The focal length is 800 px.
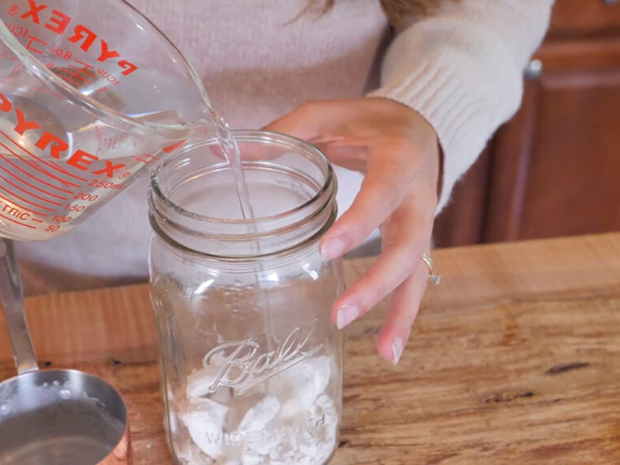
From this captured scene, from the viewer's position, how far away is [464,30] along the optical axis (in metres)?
0.78

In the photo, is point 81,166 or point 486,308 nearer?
point 81,166

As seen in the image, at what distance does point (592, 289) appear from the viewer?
2.39 ft

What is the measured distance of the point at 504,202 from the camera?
1.55 meters

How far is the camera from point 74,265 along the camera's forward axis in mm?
887

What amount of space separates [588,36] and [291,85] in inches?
31.5

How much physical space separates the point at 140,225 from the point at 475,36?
0.39 m

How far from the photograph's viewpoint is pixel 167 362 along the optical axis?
21.5 inches

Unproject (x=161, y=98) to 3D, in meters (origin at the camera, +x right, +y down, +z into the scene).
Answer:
(-0.09, -0.08, 0.48)

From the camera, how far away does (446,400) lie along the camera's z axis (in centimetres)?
61

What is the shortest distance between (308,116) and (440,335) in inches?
8.4

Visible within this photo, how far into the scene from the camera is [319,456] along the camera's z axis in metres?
0.54

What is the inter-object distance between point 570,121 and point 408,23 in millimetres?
765

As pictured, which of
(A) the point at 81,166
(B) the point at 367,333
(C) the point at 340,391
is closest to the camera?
(A) the point at 81,166

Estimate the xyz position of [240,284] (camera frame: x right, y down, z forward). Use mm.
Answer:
(-44, 33, 511)

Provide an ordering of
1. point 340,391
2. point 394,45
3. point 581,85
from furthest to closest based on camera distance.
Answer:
1. point 581,85
2. point 394,45
3. point 340,391

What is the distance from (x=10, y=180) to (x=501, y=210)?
125 cm

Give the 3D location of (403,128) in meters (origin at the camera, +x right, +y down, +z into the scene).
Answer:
(0.07, -0.08, 0.61)

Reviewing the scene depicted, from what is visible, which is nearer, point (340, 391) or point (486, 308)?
point (340, 391)

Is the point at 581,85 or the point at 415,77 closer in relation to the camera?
the point at 415,77

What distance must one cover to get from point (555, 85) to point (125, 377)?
107cm

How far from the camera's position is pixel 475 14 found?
81cm

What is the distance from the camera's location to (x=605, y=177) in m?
1.58
